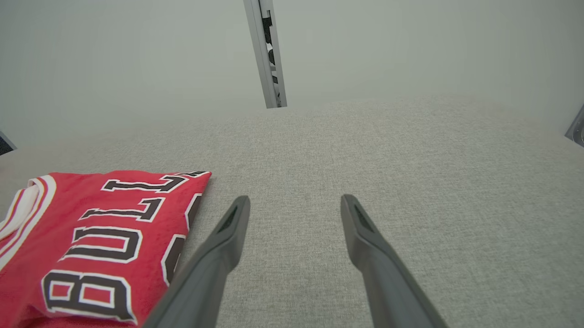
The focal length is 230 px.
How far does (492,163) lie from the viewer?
220 mm

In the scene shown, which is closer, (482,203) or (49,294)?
(49,294)

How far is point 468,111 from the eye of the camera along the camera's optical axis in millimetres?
318

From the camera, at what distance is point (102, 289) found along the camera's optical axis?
12.5 cm

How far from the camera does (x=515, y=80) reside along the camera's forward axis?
621 mm

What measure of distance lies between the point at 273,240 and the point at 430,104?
338 mm

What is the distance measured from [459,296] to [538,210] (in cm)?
11.3

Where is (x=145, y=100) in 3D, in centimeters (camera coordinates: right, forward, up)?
(-44.6, 68.0, 24.5)

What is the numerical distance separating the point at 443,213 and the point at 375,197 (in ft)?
0.176

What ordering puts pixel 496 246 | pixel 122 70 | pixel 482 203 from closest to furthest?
pixel 496 246, pixel 482 203, pixel 122 70

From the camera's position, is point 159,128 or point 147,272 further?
point 159,128

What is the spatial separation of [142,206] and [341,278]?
0.515ft

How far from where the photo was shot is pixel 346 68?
2.060ft

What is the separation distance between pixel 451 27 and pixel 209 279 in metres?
0.772

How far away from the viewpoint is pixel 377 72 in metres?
0.630

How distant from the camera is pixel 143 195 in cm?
18.3

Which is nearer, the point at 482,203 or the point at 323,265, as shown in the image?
the point at 323,265

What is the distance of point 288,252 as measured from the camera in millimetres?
167

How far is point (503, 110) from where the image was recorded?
315 millimetres

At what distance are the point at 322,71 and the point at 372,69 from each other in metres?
0.140

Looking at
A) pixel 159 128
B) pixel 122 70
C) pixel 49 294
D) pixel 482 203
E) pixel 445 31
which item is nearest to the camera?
pixel 49 294

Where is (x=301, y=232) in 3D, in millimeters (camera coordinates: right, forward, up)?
(8, 179, -41)

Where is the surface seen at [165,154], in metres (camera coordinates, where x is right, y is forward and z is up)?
(-0.167, 0.296, 0.035)
